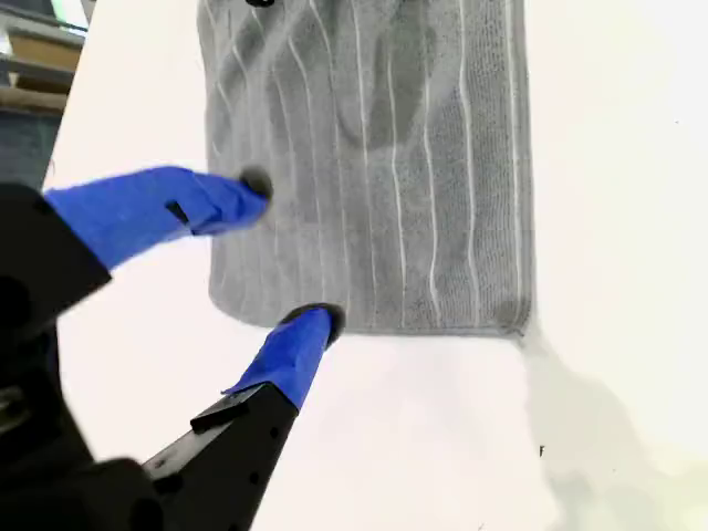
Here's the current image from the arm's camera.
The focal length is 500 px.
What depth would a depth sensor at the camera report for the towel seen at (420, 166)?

Around 262 mm.

